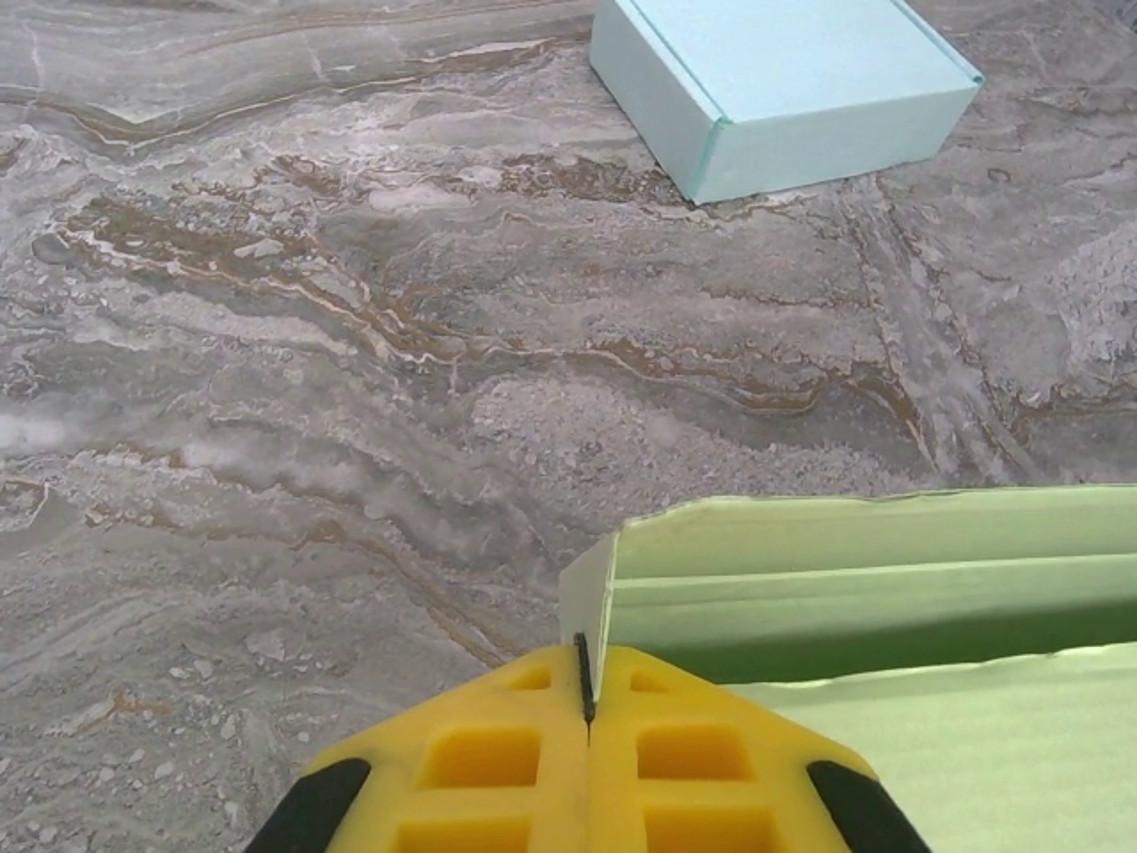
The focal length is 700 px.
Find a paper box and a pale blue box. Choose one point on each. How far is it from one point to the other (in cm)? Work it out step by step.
Paper box: pixel (977, 688), depth ≈ 12.9 cm
Pale blue box: pixel (752, 96), depth ≈ 28.1 cm
Gap in the image plane ≈ 18.3 cm
Depth gap = 28.1 − 12.9 = 15.2 cm
Distance = √(gap in the image plane² + depth gap²) = √(18.3² + 15.2²) = 23.8 cm
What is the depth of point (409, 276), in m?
0.26
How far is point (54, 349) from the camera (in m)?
0.22
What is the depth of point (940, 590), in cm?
12.8
